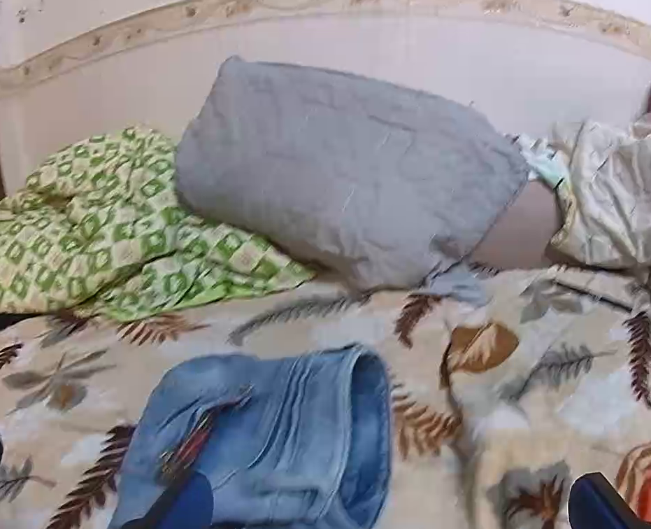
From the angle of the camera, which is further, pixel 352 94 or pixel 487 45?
pixel 487 45

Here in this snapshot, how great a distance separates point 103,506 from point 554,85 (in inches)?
45.53

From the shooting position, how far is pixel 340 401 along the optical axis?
12.66 inches

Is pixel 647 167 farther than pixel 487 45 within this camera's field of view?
No

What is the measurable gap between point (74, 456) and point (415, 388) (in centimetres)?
38.2

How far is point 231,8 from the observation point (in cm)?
92.1

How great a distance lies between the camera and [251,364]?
0.39m

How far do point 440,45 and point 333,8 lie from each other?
0.26 metres

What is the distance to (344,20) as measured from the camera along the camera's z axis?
0.91 metres

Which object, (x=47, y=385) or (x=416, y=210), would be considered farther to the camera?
(x=416, y=210)

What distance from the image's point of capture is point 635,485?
281 mm

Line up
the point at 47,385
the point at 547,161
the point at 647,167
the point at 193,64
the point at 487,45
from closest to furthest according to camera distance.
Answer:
1. the point at 47,385
2. the point at 647,167
3. the point at 547,161
4. the point at 487,45
5. the point at 193,64

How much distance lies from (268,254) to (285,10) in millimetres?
641

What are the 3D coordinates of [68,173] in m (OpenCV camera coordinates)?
(-0.519, -0.205, 0.749)

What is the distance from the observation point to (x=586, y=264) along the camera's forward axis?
695 millimetres

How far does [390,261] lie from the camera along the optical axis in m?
0.61

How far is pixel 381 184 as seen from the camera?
64.5cm

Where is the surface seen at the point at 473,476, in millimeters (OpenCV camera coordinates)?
(117, 169, 302)

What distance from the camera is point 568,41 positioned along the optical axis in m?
0.83

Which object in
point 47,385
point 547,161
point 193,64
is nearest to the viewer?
point 47,385

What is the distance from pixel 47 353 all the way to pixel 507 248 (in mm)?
784

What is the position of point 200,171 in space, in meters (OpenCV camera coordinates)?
(-0.224, -0.170, 0.737)

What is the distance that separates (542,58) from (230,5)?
29.80 inches
